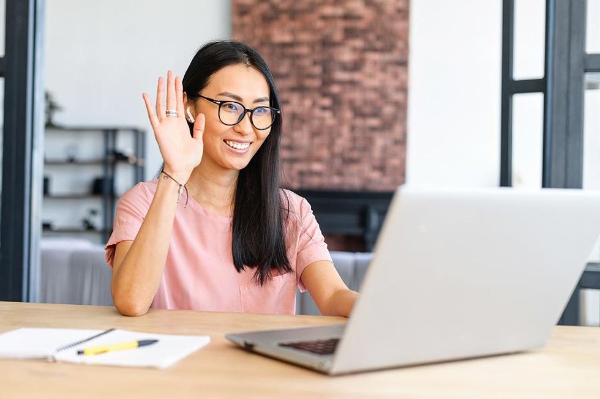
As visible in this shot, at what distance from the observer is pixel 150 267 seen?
1.54 m

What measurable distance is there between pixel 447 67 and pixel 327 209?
188cm

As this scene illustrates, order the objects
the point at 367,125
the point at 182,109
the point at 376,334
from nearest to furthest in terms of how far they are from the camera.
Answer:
the point at 376,334 < the point at 182,109 < the point at 367,125

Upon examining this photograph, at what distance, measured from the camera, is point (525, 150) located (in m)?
2.52

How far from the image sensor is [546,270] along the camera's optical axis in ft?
3.39

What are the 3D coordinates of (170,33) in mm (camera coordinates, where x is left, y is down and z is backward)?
(1390, -1778, -7789)

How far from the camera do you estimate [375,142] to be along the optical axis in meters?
7.25

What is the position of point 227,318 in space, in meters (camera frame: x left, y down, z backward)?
(0.14, 0.23, -1.39)

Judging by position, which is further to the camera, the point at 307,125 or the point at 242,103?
the point at 307,125

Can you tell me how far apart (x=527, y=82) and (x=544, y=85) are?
0.43ft

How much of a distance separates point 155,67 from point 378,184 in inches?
107

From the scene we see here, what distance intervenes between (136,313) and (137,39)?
6.86 metres

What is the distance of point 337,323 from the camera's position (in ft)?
4.56

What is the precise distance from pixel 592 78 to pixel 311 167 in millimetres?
5165

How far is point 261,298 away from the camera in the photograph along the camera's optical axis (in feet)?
6.09

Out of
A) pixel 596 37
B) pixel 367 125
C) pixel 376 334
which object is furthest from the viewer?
pixel 367 125

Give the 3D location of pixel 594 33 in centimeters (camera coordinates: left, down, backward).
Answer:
(-89, -50, -219)

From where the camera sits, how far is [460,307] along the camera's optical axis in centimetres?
98

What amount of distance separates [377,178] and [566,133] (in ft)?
16.7

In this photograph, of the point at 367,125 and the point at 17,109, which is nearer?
the point at 17,109

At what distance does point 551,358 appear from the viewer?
111cm

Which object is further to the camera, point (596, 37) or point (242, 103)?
point (596, 37)

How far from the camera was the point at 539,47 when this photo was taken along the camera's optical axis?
2314mm
